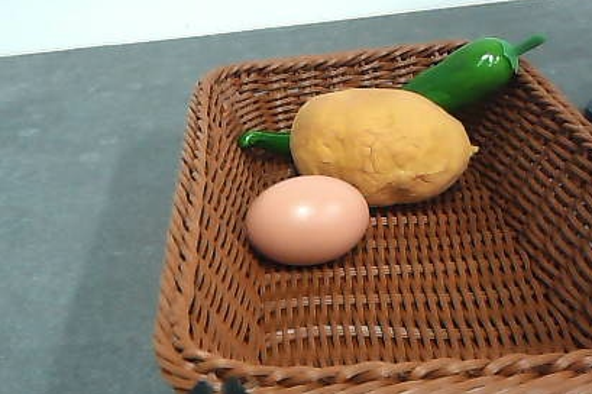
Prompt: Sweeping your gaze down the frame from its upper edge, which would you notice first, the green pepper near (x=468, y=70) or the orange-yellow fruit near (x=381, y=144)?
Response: the green pepper

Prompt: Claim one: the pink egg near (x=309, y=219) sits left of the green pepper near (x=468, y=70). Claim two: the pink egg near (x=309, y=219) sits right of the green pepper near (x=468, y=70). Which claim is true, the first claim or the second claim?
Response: the first claim

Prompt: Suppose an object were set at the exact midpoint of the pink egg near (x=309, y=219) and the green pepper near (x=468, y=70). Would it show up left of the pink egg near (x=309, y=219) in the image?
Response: no

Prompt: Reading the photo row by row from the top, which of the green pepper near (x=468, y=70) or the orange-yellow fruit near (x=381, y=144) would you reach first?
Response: the green pepper

